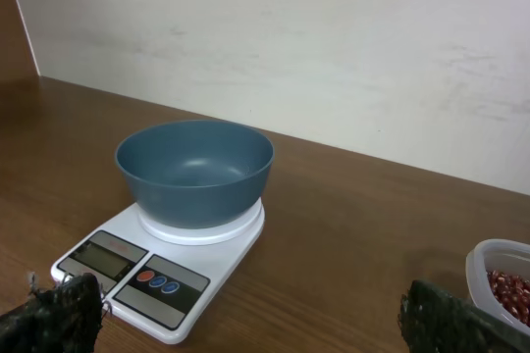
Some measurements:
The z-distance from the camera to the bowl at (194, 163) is 42.4 centimetres.
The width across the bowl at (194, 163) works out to 13.3 centimetres.
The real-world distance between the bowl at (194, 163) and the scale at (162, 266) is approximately 15.8 centimetres.
